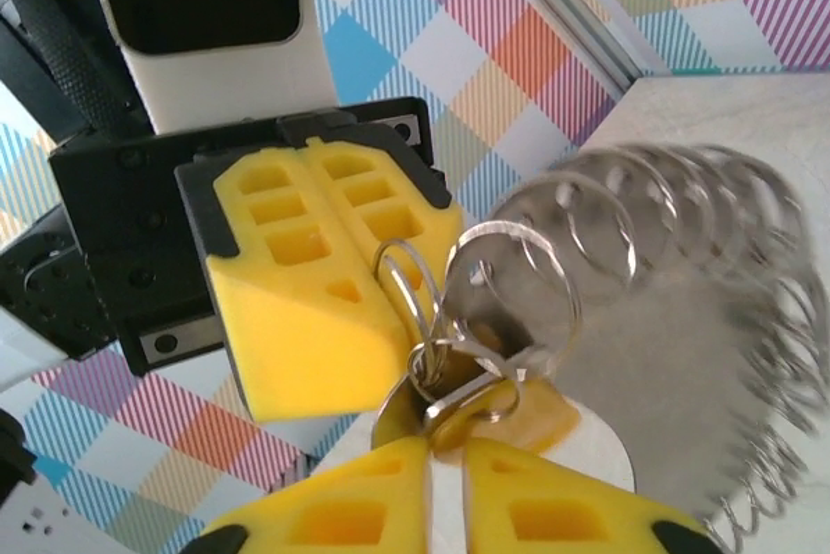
distance from camera to the key at [533, 414]? In m, please. Answer in JSON. -> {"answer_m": 0.093}
Left or right: which way must the jaws travel to line up with the key at [533, 414]? Answer in JSON. -> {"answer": "right"}
